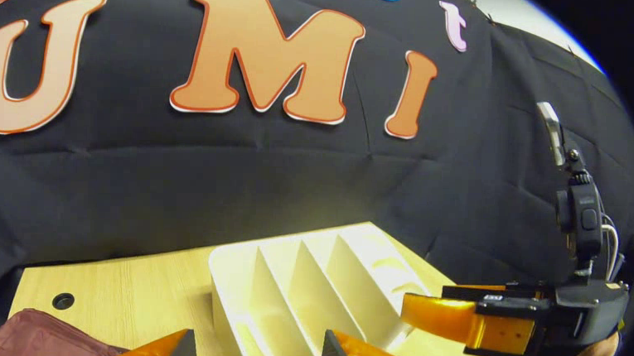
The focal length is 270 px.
Q1. From where this photo was taken, how far away is the surface at 402,276 (mm)? Leave out the unit.
A1. 428

Q2. The surface at 210,228 and the surface at 354,261: which of them is farther from the lens?
A2. surface at 210,228

Q3. Is the surface at 234,36 less than 200 millimeters out from the lens? (yes/no)
A3. No

Q4. The surface at 354,261 to the surface at 215,194, how far (mm)? Leave out the unit.
A4. 337

Q5. Say the depth of the surface at 381,191. (in mm) Leave out the unit.
A5. 864

Q6. Which is more close to camera, the surface at 215,194 or the surface at 406,196?
A6. surface at 215,194

Q7. Using depth, how far is the surface at 381,191 from the surface at 406,196 (mm)? Leave out the unit.
A7. 162

